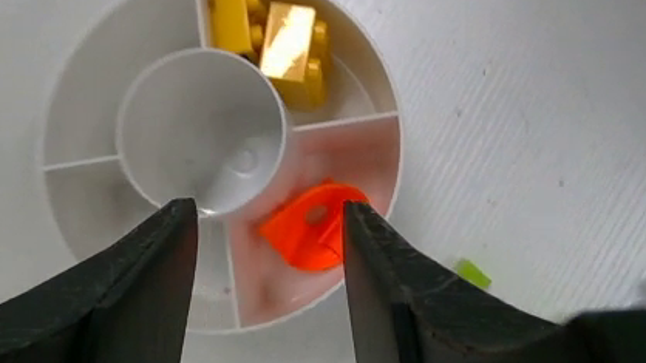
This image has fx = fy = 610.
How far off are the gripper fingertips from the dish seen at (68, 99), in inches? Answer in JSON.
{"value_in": 5.5}

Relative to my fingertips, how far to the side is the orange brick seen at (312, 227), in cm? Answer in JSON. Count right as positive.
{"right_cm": 1.7}

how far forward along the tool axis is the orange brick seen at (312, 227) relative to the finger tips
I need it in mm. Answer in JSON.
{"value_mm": 61}

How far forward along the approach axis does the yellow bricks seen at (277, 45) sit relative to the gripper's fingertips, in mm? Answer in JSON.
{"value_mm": 102}

